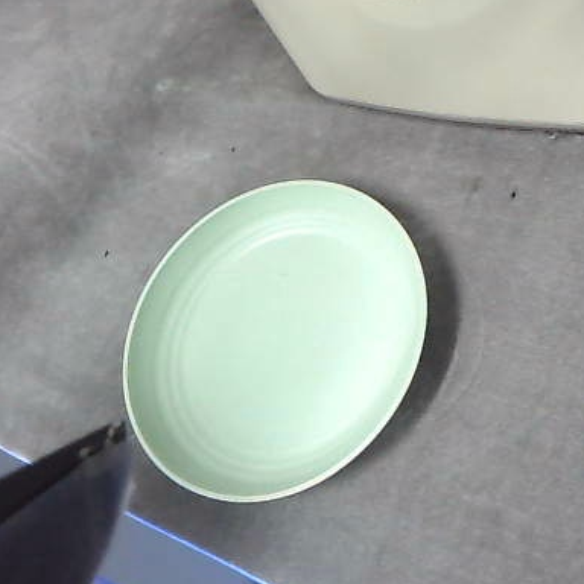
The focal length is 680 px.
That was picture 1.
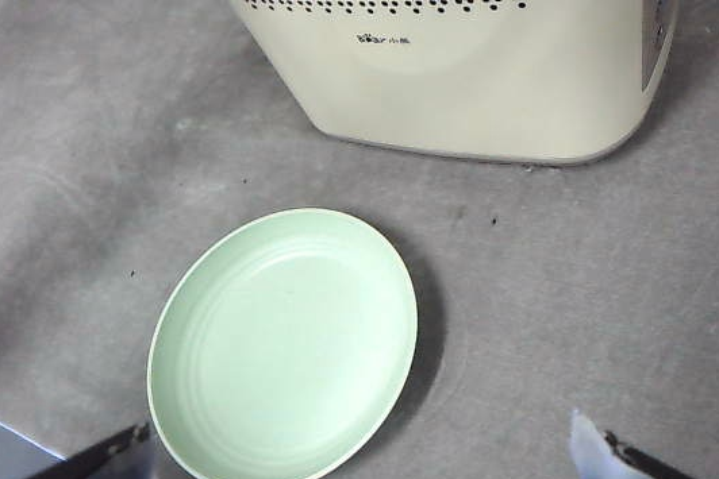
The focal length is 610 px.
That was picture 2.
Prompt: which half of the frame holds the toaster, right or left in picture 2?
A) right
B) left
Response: A)

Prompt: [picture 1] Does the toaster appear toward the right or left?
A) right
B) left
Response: A)

